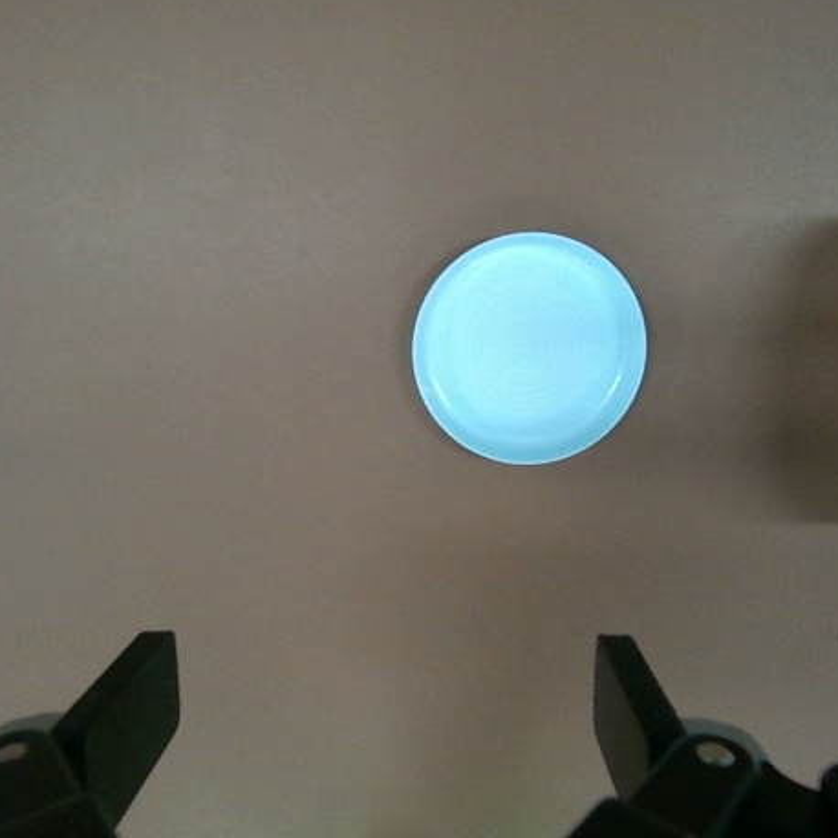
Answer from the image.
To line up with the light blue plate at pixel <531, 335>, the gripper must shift right.
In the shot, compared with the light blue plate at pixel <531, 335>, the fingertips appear lower.
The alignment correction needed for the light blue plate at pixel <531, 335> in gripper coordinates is 9.2 cm to the right and 8.3 cm up.
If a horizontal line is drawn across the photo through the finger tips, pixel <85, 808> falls below it.
